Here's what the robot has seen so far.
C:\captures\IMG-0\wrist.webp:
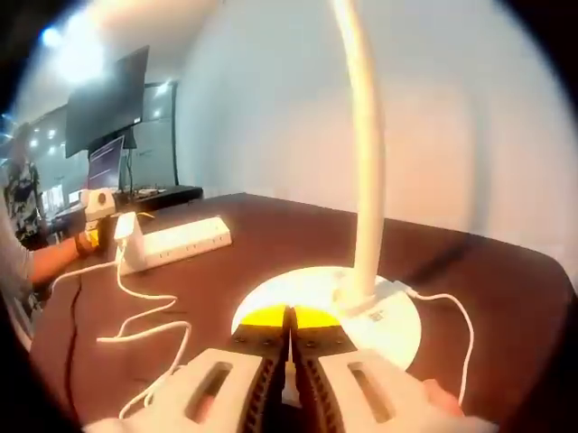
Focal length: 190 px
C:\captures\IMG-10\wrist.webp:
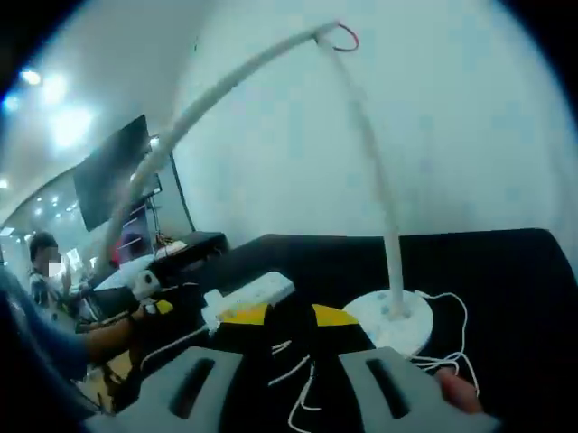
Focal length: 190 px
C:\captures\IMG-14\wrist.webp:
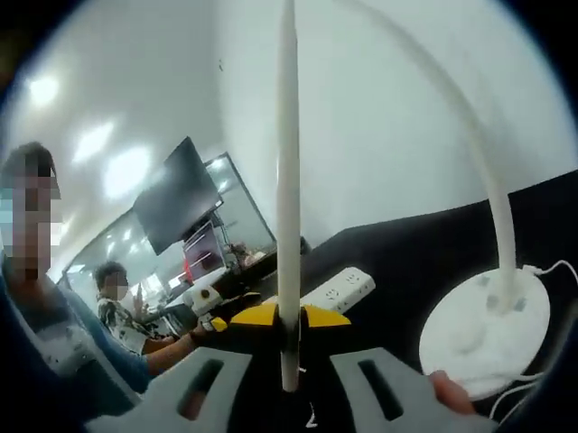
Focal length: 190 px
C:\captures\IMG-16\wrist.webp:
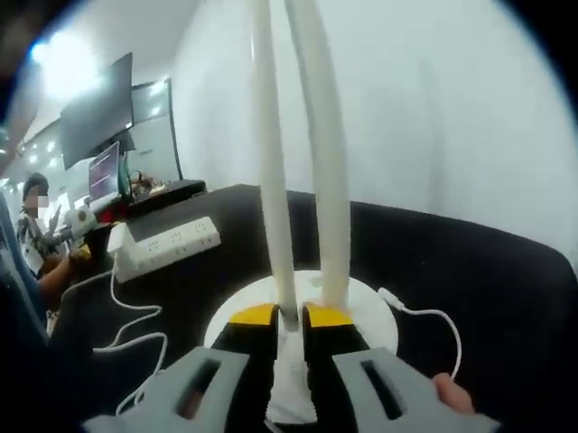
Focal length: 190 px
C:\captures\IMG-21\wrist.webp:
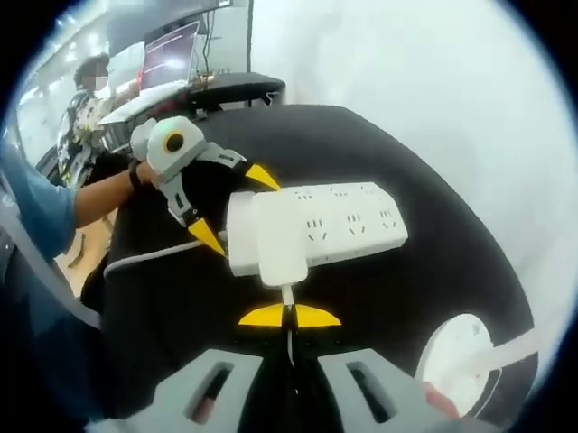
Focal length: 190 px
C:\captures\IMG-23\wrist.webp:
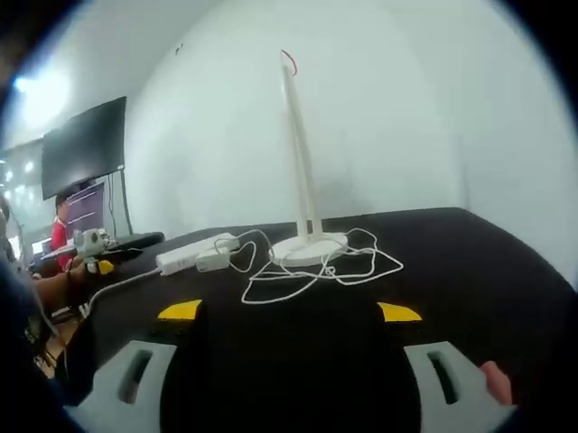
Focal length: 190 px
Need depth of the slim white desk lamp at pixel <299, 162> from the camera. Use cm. 32.4
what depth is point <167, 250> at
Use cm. 56.0
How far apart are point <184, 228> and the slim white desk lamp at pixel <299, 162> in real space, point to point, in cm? 109.1
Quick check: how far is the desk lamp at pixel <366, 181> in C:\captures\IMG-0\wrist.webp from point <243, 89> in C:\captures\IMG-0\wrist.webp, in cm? 87.0
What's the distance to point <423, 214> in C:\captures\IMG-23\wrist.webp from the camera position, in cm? 43.8
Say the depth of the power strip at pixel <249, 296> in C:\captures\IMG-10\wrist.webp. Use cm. 35.9
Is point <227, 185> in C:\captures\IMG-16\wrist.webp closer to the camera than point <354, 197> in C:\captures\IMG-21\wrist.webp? No
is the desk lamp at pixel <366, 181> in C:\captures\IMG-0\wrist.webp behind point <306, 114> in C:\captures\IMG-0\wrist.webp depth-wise No
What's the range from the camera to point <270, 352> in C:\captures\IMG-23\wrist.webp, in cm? 12.1
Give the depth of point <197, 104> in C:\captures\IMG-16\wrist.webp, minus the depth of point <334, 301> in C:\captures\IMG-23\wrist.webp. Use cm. 91.1
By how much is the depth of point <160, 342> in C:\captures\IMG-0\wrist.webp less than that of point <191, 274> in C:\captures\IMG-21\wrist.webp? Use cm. 6.7
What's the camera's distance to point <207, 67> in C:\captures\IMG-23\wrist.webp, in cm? 79.9
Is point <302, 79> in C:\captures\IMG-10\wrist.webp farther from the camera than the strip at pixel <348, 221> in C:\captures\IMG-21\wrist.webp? Yes
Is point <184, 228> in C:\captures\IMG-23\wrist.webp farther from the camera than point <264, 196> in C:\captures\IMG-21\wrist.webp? Yes
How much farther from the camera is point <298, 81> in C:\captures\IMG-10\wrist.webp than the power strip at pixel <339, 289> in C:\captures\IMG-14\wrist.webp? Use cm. 24.3
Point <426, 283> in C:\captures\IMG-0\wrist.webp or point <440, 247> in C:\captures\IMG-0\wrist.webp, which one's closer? point <426, 283> in C:\captures\IMG-0\wrist.webp
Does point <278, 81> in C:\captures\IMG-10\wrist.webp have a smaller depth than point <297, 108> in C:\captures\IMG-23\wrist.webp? No
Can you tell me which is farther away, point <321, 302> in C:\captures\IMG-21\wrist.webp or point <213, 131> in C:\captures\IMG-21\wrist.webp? point <213, 131> in C:\captures\IMG-21\wrist.webp
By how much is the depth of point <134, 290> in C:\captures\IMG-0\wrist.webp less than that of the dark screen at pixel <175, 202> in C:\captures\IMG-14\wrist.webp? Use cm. 62.4
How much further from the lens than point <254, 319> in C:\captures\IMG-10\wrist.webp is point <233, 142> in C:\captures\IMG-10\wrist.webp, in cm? 88.4
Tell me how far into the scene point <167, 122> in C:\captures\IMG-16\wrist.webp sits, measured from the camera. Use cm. 194.9
